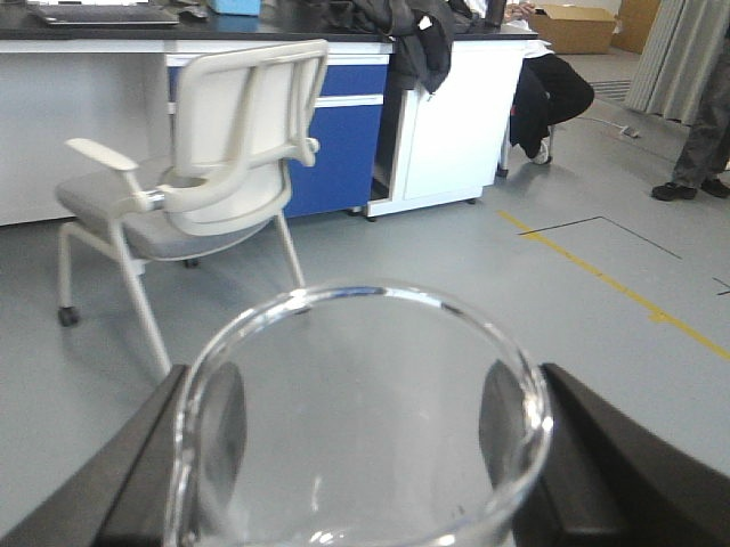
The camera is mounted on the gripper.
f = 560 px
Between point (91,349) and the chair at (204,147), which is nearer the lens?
The chair at (204,147) is the nearer one.

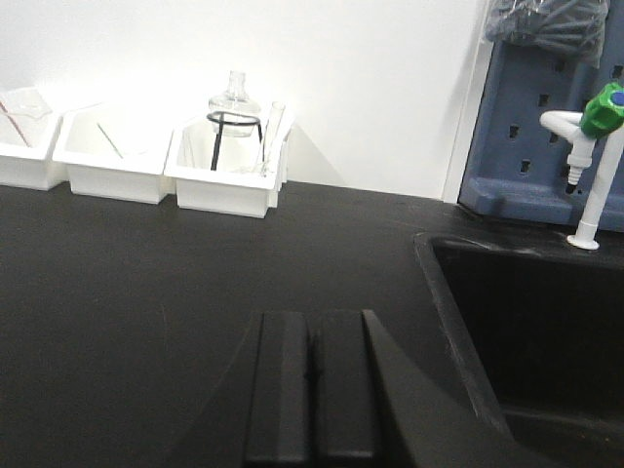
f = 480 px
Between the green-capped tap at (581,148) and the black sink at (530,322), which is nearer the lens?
The green-capped tap is the nearer one.

